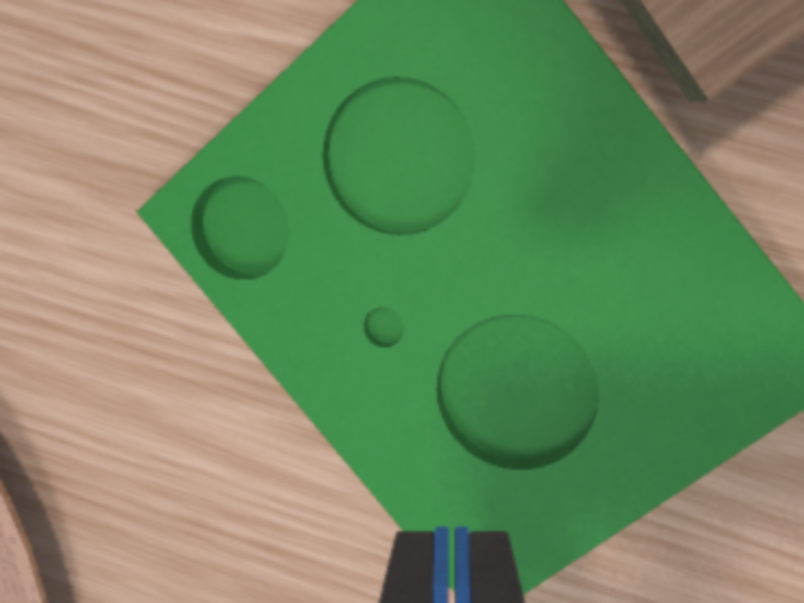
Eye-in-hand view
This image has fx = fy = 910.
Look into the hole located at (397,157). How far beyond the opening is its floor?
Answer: Roughly 5 mm.
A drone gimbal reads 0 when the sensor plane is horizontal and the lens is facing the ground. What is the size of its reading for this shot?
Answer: Roughly 18°.
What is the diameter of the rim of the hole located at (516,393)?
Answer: Roughly 38 mm.
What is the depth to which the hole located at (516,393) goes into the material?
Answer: Roughly 6 mm.
